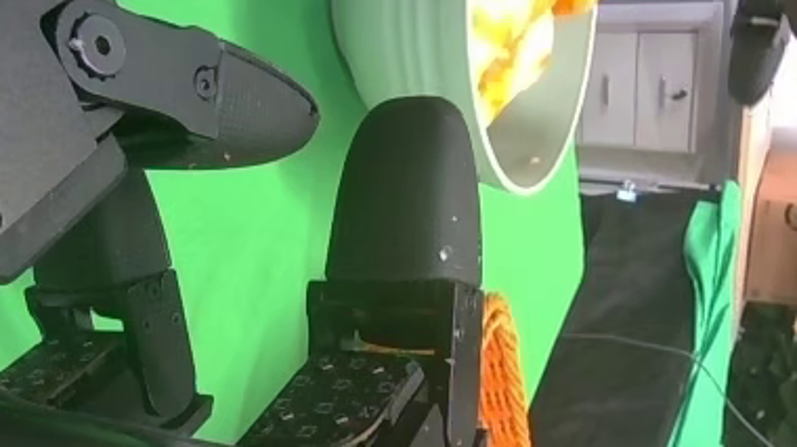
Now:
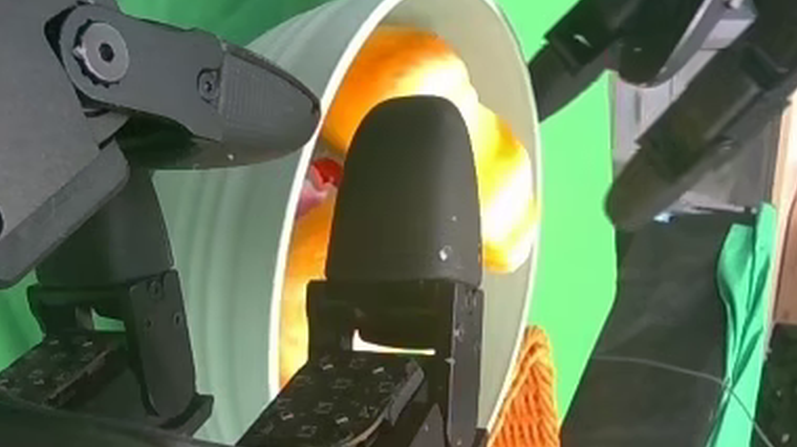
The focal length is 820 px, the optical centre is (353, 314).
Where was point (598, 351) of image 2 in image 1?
[567, 329]
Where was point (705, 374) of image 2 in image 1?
[674, 348]
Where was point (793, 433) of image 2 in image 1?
[768, 409]
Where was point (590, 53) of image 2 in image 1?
moved
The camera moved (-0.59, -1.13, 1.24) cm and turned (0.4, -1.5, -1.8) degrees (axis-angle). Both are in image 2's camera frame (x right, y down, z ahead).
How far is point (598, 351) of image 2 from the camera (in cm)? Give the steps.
Same point in image 1: (567, 329)
Lens distortion: small
Without the rotation = (567, 329) rotated by (-0.4, 1.5, 1.8) degrees = (589, 342)
Shift in x = 589 - 598 = -9 px, too small to triangulate
Estimated depth ~ 116.7 cm
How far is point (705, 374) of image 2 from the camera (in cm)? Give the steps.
Same point in image 1: (674, 348)
Lens distortion: small
Without the rotation = (674, 348) rotated by (-0.4, 1.5, 1.8) degrees = (698, 365)
Shift in y = 365 - 374 = -9 px, too small to triangulate
Estimated depth ~ 111.4 cm
